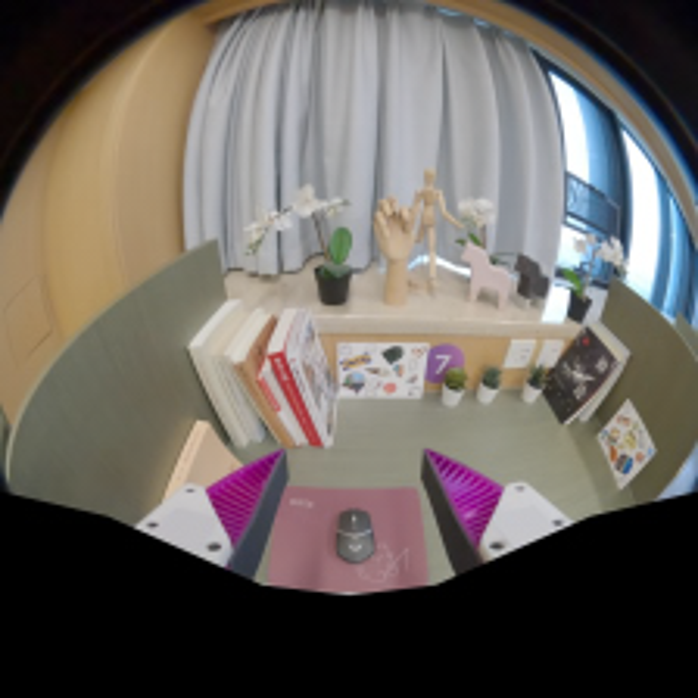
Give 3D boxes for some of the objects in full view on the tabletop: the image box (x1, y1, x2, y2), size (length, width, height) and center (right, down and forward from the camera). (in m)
book: [259, 355, 308, 446], [0.065, 0.026, 0.206], [-0.120, 0.121, 0.504] m

